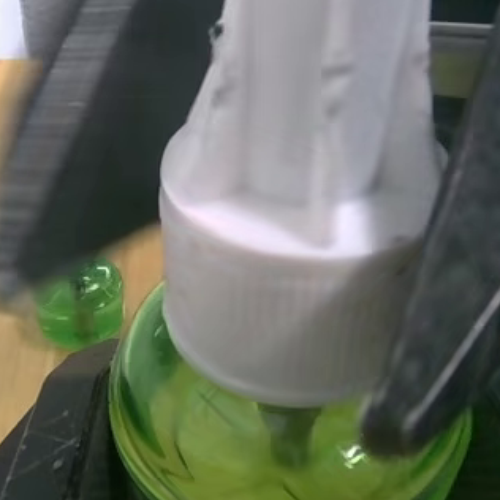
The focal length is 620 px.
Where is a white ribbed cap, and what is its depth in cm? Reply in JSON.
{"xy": [299, 178], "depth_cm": 5.1}
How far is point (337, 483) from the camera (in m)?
0.062
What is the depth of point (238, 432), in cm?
6.1
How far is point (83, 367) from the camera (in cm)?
7.6
